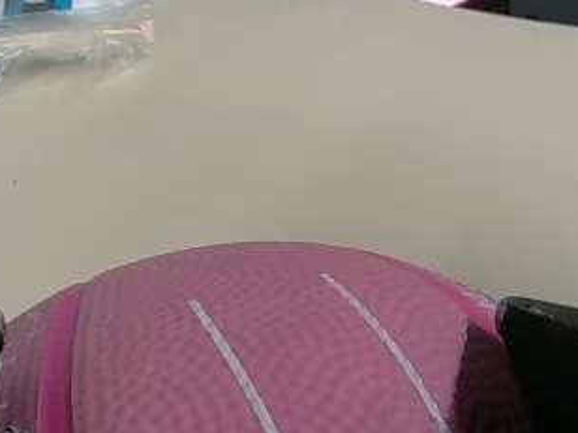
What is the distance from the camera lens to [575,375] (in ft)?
0.28

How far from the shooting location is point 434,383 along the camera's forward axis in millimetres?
94

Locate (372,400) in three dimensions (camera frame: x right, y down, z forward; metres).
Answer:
(0.009, 0.021, 0.088)

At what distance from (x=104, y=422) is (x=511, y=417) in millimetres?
50

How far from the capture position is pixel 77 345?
0.09 m

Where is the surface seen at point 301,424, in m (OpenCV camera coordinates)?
(0.001, 0.023, 0.081)

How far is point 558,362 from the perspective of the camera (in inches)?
3.42

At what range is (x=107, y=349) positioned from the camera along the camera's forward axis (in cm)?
9.1

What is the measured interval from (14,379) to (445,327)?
0.06 metres

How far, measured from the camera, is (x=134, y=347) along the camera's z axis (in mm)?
90

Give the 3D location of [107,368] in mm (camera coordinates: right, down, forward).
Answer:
(-22, 19, 88)

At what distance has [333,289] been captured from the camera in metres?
0.11

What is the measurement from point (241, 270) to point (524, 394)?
42 mm

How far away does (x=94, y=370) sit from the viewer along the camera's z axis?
0.288 ft

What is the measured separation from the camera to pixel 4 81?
1.611 ft
